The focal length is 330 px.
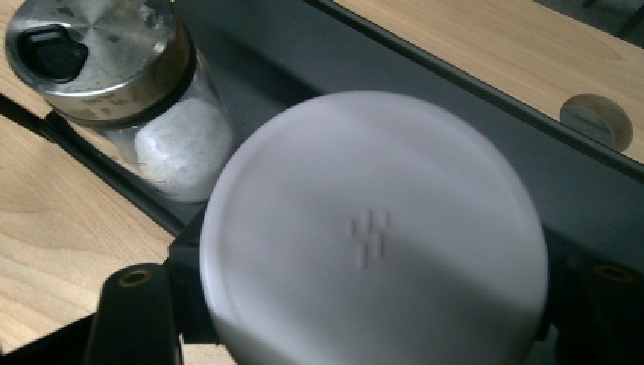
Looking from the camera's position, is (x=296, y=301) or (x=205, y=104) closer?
(x=296, y=301)

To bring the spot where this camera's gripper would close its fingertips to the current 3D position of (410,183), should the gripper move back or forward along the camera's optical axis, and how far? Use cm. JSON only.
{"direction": "back", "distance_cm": 3.7}

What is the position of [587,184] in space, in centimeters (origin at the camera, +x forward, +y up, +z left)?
(21.5, -0.2, -17.5)

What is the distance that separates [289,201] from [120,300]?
0.122ft

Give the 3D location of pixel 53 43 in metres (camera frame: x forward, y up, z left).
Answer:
(0.107, 0.045, 0.087)

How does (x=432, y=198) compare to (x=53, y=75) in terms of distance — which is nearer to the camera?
(x=432, y=198)

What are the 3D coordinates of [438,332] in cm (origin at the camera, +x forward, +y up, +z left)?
(6.3, -2.9, -2.2)

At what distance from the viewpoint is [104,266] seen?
0.200m

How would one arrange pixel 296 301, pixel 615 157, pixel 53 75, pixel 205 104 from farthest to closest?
pixel 615 157
pixel 205 104
pixel 53 75
pixel 296 301

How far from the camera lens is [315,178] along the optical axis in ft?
0.250

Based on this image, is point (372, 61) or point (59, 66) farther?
point (372, 61)

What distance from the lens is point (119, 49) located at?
10.8cm

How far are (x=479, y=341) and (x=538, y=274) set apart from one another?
19 mm

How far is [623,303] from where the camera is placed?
0.060m

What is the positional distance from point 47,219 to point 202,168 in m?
0.127

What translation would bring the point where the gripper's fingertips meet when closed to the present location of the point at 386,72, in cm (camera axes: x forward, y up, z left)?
(13.0, 8.7, -3.9)

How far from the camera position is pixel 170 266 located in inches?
2.88

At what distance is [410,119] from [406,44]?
0.608 ft

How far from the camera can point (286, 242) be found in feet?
0.231

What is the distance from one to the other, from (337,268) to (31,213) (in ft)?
0.775

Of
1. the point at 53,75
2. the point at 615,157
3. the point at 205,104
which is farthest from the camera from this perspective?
the point at 615,157

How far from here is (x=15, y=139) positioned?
227 millimetres

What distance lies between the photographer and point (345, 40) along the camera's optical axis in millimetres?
250

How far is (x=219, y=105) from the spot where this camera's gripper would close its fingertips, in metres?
0.088

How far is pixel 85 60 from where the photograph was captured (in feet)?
0.347

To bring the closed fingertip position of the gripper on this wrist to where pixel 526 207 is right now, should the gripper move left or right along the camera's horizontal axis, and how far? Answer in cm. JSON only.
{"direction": "right", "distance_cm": 3.7}

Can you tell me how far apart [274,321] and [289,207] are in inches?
0.93
